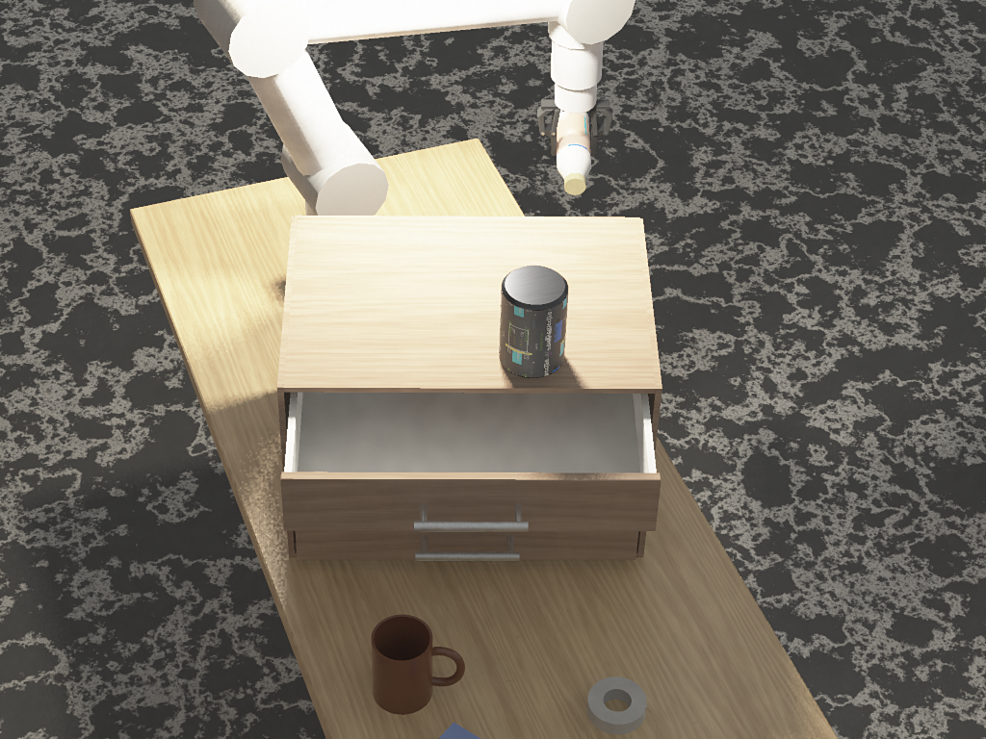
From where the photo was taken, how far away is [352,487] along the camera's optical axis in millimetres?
2169

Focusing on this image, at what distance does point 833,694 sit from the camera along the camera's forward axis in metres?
3.127

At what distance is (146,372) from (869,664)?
136.4 centimetres

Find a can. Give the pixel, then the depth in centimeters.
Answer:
(532,321), 220.4 centimeters

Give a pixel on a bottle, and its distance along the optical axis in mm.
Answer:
(573, 150), 2843 mm

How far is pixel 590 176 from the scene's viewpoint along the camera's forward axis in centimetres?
405.8

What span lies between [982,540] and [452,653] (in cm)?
141.6

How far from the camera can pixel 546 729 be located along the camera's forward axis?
226.5 cm

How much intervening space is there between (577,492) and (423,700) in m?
0.307

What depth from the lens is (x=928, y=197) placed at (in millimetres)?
4033

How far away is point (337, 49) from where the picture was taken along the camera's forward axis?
14.306 ft

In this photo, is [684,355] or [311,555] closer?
[311,555]

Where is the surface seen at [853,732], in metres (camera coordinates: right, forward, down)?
(0.547, 3.075, 0.551)

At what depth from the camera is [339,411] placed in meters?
2.350

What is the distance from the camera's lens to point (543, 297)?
2.201 meters

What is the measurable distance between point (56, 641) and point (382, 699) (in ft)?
3.480

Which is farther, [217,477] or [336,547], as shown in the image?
[217,477]

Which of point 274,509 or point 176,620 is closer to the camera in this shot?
point 274,509

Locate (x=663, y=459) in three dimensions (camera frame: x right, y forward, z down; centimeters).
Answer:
(21.7, 257.7, 11.4)
